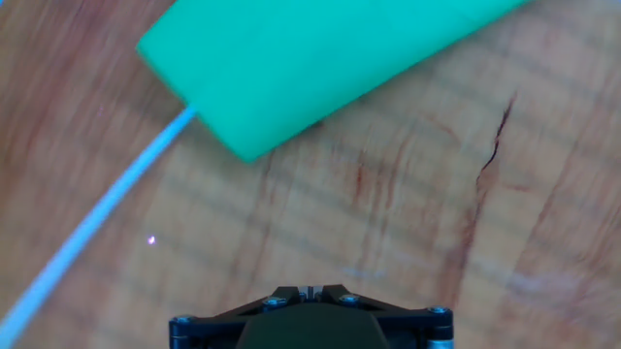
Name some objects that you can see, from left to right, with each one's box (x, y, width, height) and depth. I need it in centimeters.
blue stick: [0, 108, 195, 241], 33.4 cm
green rectangular block: [138, 0, 389, 162], 31.1 cm

